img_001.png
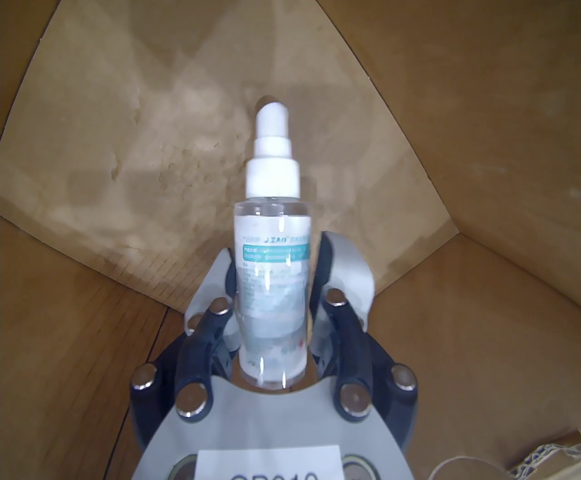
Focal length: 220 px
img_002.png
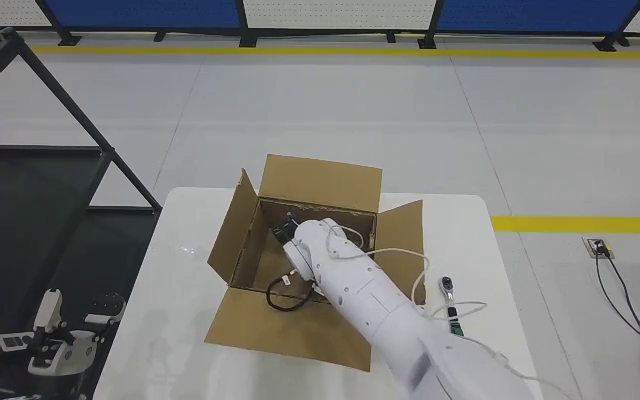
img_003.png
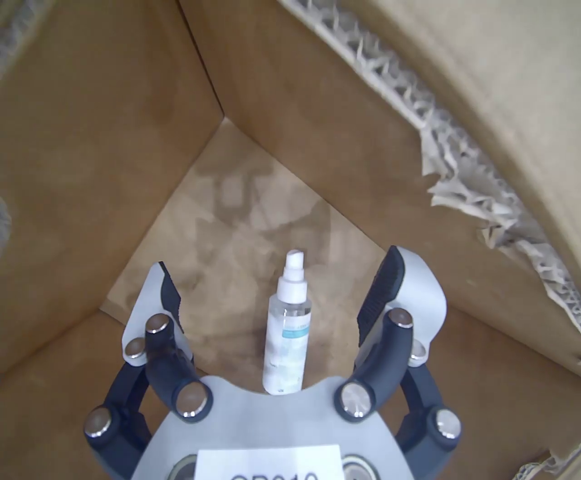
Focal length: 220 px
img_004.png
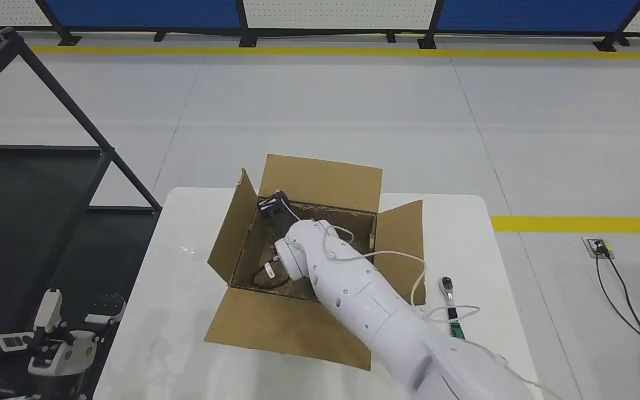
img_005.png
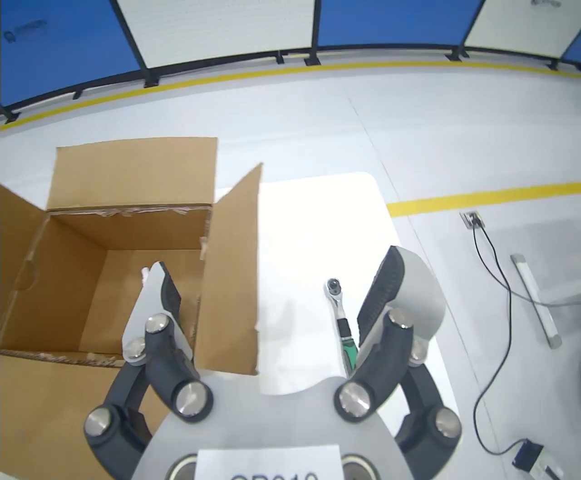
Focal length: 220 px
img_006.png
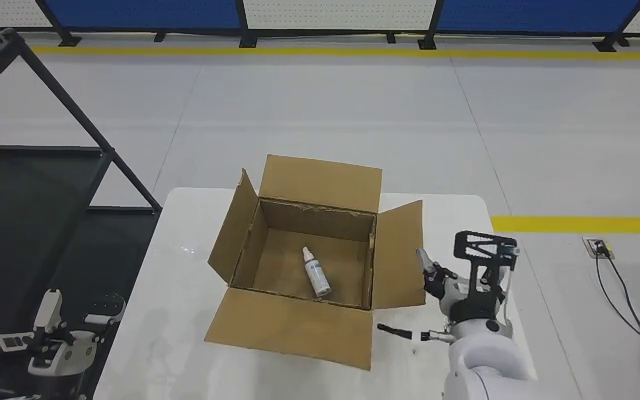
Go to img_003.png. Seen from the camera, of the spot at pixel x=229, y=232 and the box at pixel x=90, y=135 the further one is the spot at pixel x=229, y=232.
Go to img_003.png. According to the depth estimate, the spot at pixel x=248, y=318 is 8.7 in from the camera.
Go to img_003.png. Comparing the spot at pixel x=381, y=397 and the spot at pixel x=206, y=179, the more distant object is the spot at pixel x=206, y=179.
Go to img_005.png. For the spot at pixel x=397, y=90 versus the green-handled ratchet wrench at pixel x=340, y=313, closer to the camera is the green-handled ratchet wrench at pixel x=340, y=313.
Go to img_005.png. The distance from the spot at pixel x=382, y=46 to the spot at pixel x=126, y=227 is 106.2 in.
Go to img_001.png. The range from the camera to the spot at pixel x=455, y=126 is 3.9 in.
